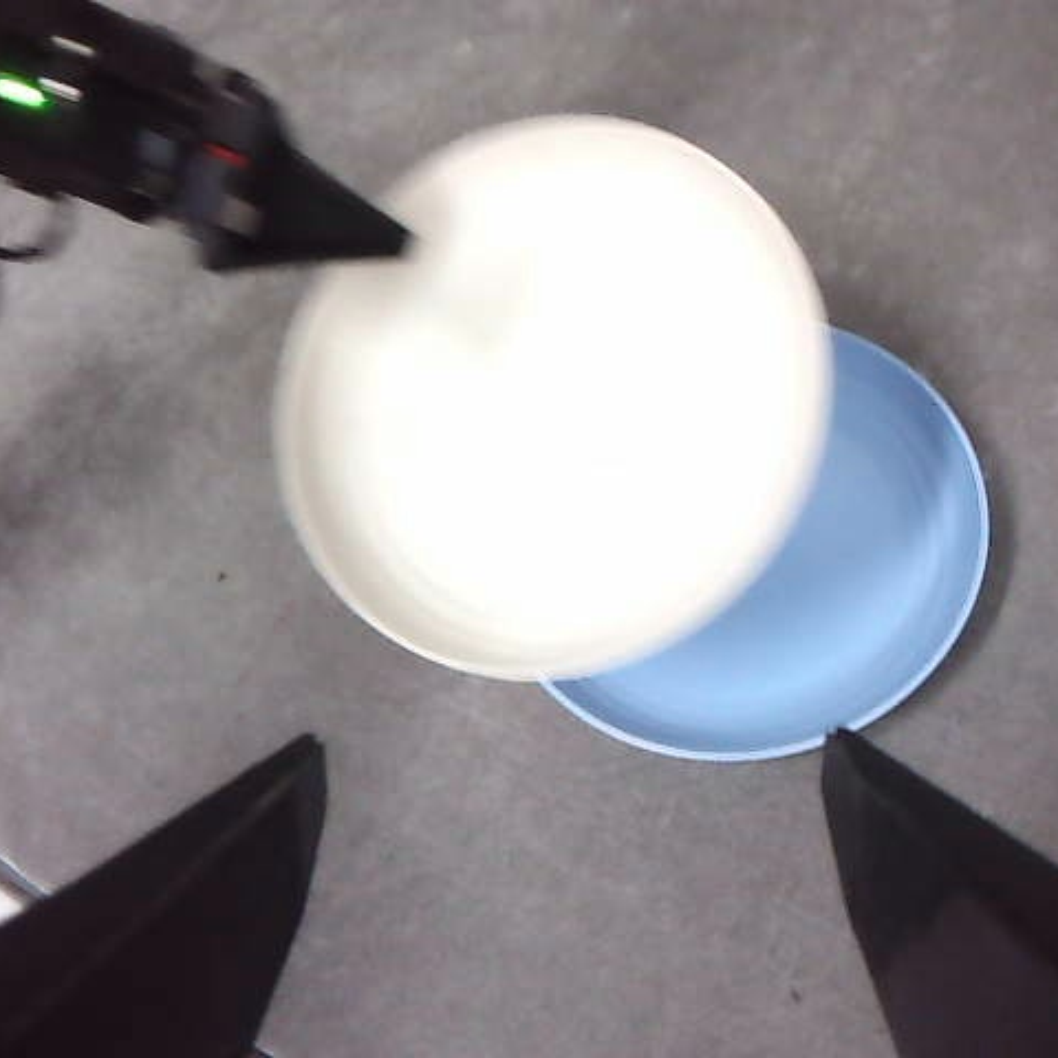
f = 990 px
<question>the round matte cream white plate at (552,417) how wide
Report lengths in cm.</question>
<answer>About 19.7 centimetres.</answer>
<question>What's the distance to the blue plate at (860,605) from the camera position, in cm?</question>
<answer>Around 39.5 centimetres.</answer>
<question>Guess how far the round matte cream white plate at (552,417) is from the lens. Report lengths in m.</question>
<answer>0.364 metres, roughly.</answer>
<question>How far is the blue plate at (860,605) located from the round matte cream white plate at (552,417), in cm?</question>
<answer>About 14.4 centimetres.</answer>
